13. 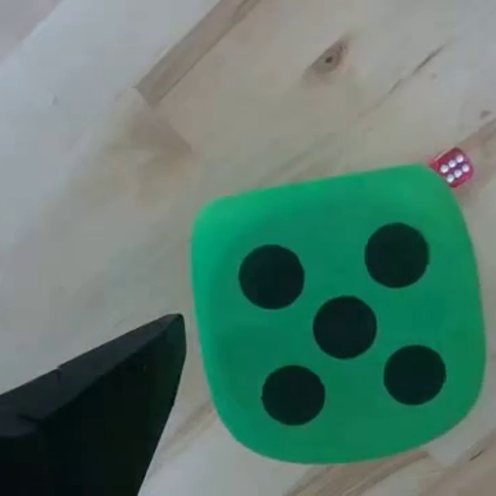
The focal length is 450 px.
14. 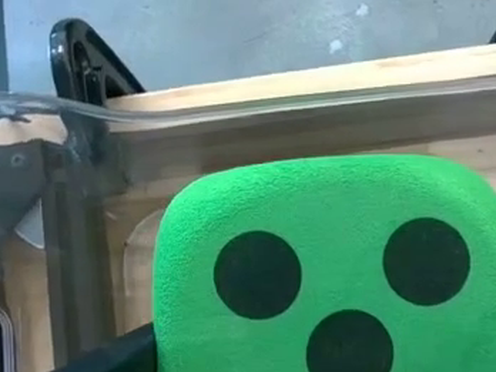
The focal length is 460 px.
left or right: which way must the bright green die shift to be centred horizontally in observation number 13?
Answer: left
